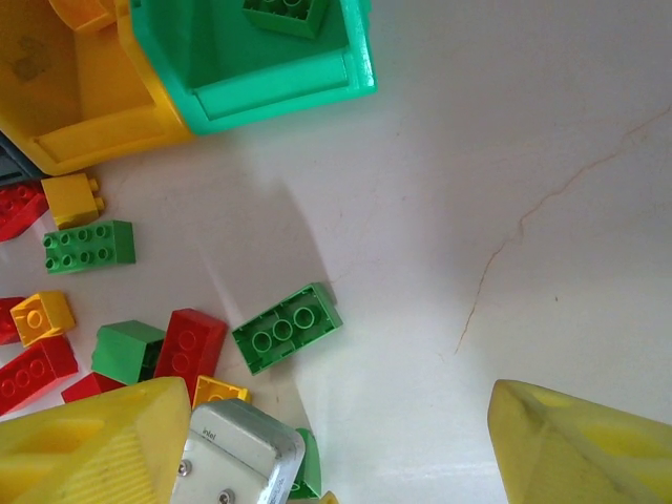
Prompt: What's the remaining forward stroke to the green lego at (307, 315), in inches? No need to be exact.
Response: About 6 in.

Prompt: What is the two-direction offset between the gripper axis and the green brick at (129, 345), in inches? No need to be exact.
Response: Left by 5 in and down by 4 in.

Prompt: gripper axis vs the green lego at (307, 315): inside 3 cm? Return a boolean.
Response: False

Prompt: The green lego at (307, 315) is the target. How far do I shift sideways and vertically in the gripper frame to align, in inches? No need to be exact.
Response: Left by 1 in and down by 3 in.

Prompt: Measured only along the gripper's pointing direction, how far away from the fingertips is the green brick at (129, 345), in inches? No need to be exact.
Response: About 6 in.

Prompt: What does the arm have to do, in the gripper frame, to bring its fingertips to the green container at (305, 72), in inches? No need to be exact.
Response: Left by 1 in, up by 2 in and forward by 7 in.

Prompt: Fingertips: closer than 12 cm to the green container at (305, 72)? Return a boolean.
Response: False

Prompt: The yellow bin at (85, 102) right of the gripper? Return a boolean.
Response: False

